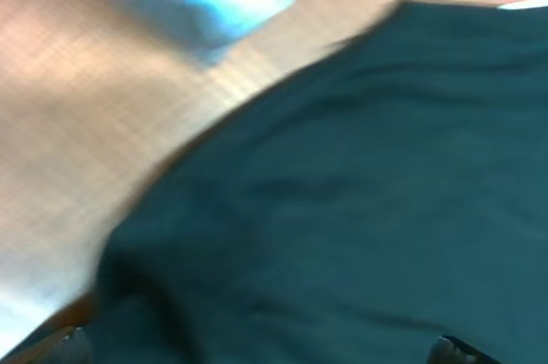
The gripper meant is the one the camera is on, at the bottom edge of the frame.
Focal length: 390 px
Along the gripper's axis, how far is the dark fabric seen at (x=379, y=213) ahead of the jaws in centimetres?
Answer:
12.7 centimeters along the approach axis.
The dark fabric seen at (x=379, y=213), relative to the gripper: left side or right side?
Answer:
Easy: right.
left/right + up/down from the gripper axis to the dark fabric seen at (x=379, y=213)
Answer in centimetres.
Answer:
The gripper should go 6.8 centimeters to the right and 2.4 centimeters down.
